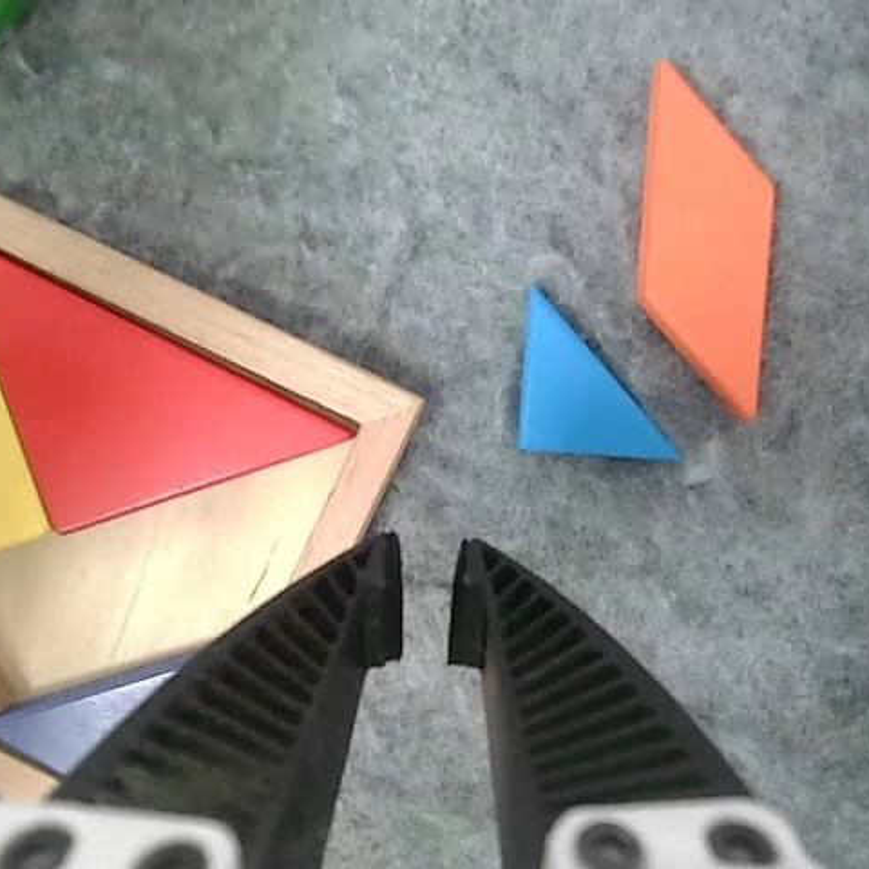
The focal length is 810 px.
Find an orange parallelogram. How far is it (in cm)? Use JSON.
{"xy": [706, 236], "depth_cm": 16.5}
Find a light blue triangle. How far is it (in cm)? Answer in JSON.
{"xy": [580, 401], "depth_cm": 16.9}
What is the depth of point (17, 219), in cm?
17.2
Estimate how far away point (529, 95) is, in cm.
17.5
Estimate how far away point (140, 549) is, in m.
0.182
